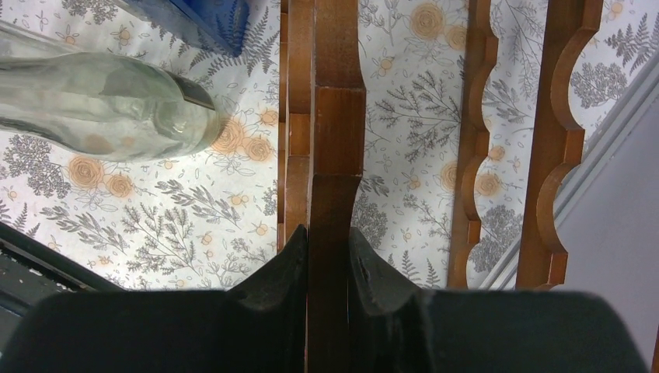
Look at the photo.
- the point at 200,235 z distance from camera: 0.412 meters
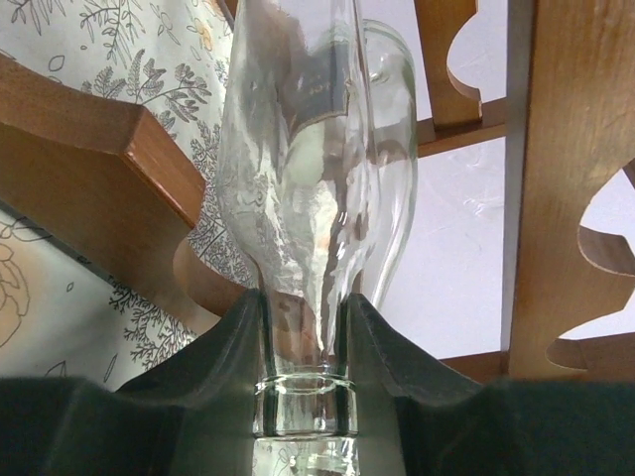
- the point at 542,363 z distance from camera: 0.197 meters
